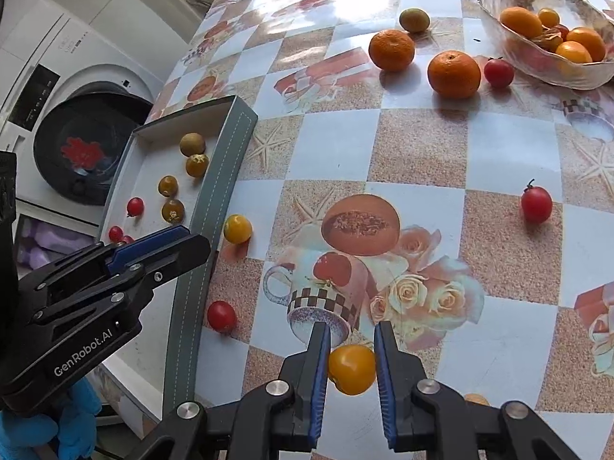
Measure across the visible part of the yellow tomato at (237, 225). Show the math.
Physical size ~ 2.2 cm
Opposite edges: (237, 214), (237, 244)
Apparent size = 244 - 214 = 30 px
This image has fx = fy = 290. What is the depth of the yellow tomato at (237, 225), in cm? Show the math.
Distance = focal length * physical size / apparent size = 290 * 2.2 / 30 = 21.3 cm
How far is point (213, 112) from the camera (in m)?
0.242
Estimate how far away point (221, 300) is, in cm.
21.9
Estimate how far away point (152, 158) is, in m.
0.303
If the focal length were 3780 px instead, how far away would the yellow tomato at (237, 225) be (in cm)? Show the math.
Distance = focal length * physical size / apparent size = 3780 * 2.2 / 30 = 277.2 cm
